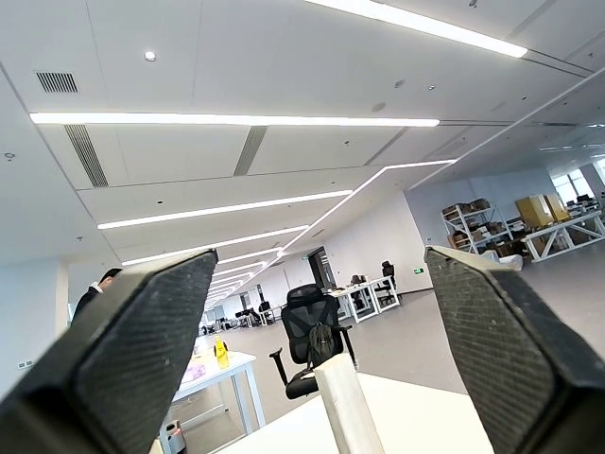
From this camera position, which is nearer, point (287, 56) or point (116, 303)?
point (116, 303)

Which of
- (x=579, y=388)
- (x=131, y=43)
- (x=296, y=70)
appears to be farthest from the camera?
(x=296, y=70)

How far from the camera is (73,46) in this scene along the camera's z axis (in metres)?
1.53

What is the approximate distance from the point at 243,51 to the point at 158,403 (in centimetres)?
229.4

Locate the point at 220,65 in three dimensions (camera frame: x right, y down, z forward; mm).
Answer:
(-637, -1181, 1950)

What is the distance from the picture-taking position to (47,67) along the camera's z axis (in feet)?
5.22

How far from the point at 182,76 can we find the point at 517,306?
2363 mm

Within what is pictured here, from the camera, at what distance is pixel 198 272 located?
8.7cm

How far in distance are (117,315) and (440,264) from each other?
84 mm

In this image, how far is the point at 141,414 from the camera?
0.198 ft

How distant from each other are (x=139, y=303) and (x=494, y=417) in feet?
0.27

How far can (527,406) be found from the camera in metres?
0.05

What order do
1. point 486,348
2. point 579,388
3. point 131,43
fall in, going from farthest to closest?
point 131,43 → point 486,348 → point 579,388

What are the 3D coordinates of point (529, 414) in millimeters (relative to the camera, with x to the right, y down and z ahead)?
(40, 33, 54)

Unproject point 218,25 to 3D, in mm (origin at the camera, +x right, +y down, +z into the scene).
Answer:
(-565, -1265, 1692)

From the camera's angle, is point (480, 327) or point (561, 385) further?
point (480, 327)

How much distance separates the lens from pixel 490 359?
6.6 cm

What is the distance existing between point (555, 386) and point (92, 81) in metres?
2.43

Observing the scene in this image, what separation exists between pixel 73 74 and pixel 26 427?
7.763ft

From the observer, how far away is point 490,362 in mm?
66

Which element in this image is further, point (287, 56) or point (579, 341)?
point (287, 56)

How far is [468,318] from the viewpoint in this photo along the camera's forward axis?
0.07 m

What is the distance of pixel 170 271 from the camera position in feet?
0.24
